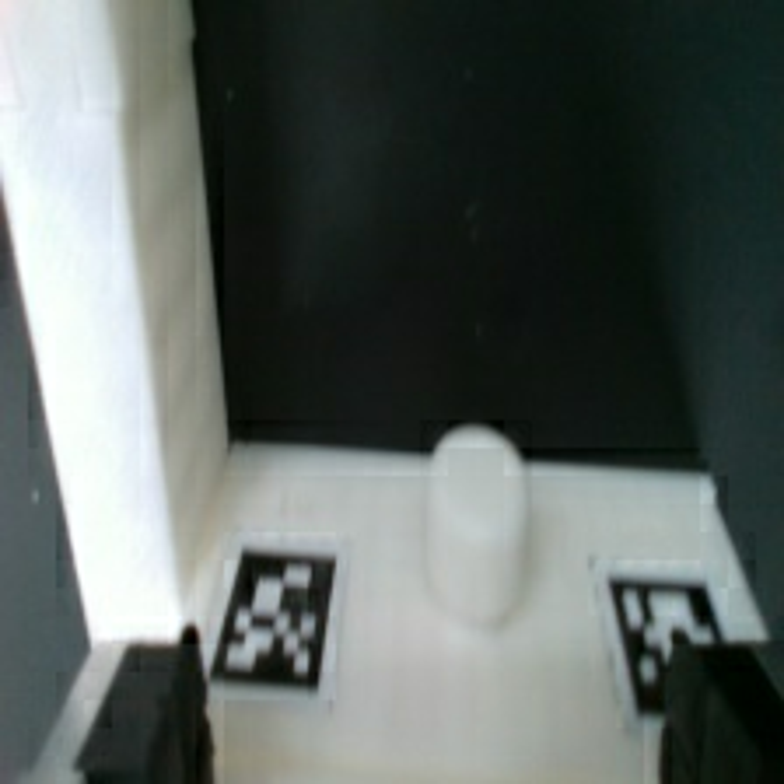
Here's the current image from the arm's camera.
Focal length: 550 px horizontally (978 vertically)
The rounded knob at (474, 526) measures 0.018 meters across.
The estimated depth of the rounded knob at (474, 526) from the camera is 0.101 meters.
